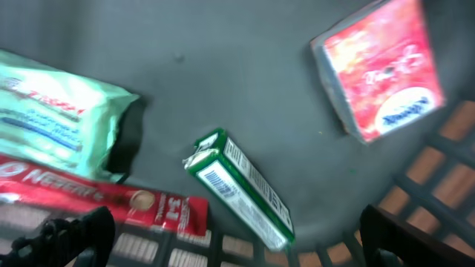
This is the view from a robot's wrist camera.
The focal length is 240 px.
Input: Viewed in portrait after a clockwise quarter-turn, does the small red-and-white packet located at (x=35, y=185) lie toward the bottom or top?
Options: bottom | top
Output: top
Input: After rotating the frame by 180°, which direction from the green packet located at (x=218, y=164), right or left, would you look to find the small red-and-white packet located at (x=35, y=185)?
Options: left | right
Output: right
